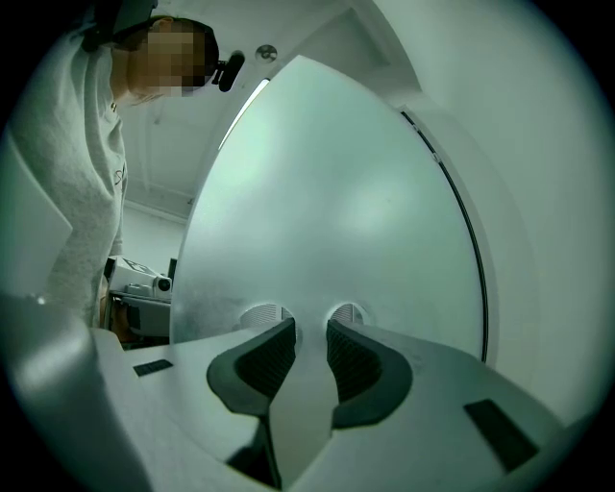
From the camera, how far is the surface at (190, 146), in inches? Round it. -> Depth: 78in.
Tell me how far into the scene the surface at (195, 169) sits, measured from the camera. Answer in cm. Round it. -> Maybe 250cm.
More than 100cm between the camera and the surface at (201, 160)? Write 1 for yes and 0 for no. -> 1
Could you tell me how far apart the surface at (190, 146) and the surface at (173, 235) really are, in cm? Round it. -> 255cm
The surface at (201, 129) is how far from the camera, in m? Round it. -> Its depth is about 1.76m.
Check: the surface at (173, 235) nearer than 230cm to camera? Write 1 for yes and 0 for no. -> 0
